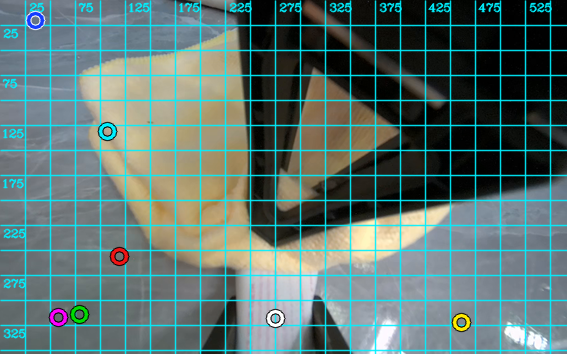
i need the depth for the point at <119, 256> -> 9.9 cm
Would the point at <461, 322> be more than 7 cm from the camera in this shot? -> yes
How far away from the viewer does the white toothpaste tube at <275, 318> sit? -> 8.7 cm
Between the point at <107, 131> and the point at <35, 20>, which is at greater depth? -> the point at <35, 20>
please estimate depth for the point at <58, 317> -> 8.5 cm
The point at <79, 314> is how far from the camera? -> 8.7 cm
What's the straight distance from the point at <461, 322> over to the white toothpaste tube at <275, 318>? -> 9.6 cm
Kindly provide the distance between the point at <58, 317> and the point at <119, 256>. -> 2.7 cm
